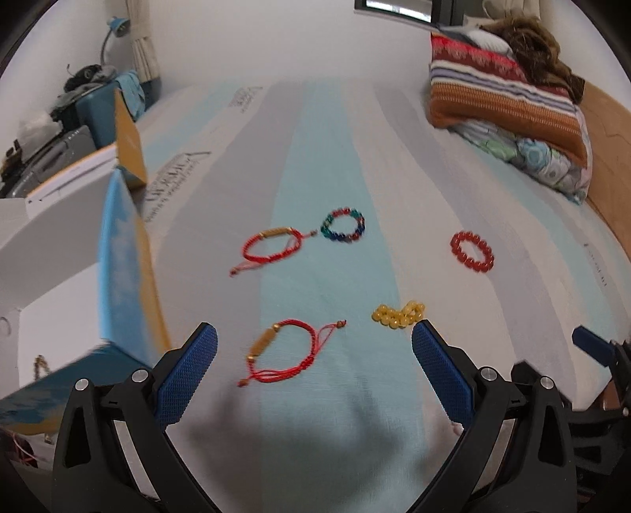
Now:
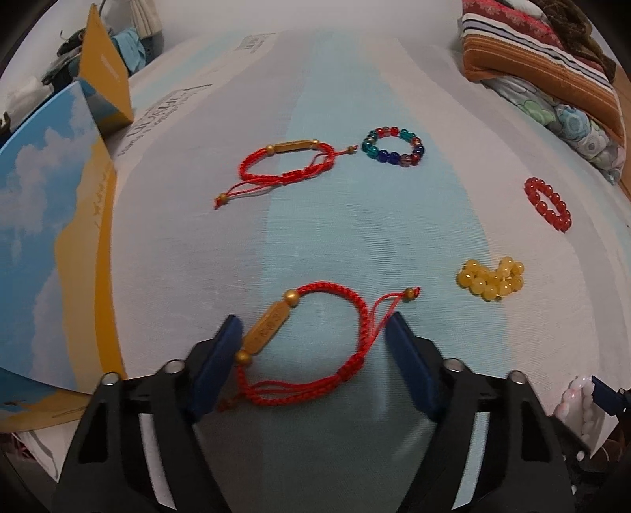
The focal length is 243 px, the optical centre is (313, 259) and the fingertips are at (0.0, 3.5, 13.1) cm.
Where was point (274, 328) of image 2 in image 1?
[267, 342]
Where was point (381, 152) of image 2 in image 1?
[333, 234]
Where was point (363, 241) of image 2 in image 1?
[315, 296]
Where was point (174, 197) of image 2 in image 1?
[201, 266]
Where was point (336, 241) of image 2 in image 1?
[300, 297]
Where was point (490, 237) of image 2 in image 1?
[401, 288]
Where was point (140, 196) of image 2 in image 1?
[175, 262]
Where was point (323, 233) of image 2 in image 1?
[293, 293]
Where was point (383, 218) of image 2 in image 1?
[328, 281]
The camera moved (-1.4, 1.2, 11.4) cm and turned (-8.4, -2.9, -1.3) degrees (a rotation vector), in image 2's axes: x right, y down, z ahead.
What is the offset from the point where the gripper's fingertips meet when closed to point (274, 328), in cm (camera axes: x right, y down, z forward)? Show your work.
Same point in image 1: (267, 342)
Lens distortion: too large to triangulate
Estimated depth: about 10.7 cm
Right of the camera: about -1.8 cm
Down from the camera: about 3.2 cm
From the fingertips = (right, down, depth) - fingertips = (-1.8, 3.2, 10.7) - (0.0, 3.5, 13.1) = (-1.8, -0.3, -2.4) cm
Would the fingertips close on that exact spot? yes
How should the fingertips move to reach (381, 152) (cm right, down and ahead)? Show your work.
Same point in image 1: (333, 234)
Lens distortion: too large to triangulate
Estimated depth: about 17.9 cm
Right of the camera: about 5.6 cm
Down from the camera: about -8.8 cm
From the fingertips = (right, down, depth) - fingertips = (5.6, -8.8, 17.9) - (0.0, 3.5, 13.1) = (5.6, -12.3, 4.8) cm
Would the fingertips close on that exact spot? no
